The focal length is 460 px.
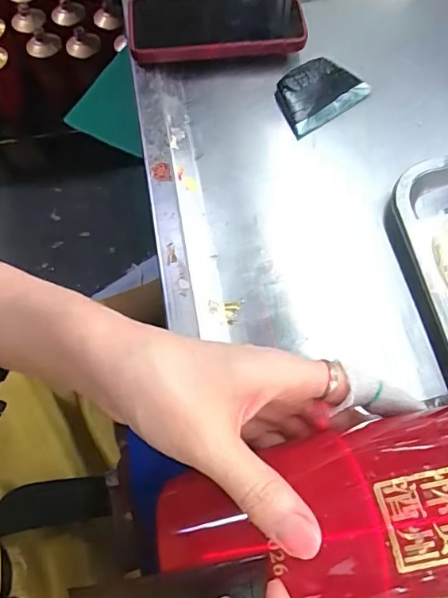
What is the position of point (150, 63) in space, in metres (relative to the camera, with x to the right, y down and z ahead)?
(-0.070, -0.225, 0.444)

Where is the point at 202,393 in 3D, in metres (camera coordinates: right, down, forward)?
(-0.009, 0.040, 0.197)

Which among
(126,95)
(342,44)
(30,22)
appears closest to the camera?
(342,44)

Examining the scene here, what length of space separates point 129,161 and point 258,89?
0.823 metres

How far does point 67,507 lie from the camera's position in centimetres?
33.6

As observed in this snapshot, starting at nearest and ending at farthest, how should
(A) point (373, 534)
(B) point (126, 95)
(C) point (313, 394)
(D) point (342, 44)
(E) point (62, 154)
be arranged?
(A) point (373, 534)
(C) point (313, 394)
(D) point (342, 44)
(B) point (126, 95)
(E) point (62, 154)

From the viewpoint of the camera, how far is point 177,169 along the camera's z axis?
1.321 feet

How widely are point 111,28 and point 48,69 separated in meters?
0.167

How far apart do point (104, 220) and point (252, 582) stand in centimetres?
116.1

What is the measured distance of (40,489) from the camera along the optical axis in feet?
1.066

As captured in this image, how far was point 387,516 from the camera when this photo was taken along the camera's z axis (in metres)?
0.190

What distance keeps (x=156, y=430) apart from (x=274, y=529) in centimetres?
6.2

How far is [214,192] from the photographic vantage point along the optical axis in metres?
0.400

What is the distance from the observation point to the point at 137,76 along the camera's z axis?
44.1 centimetres

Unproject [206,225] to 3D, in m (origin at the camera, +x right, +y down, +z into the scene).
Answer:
(-0.015, -0.061, 0.388)

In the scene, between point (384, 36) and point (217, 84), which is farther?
point (384, 36)

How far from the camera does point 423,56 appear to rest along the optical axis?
594 mm

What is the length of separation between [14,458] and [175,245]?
198 mm

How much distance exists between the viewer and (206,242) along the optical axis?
0.382 m

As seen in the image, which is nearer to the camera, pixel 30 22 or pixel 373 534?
pixel 373 534

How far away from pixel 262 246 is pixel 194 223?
0.197ft

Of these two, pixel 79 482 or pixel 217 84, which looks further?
pixel 217 84

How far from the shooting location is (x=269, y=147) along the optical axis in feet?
1.367
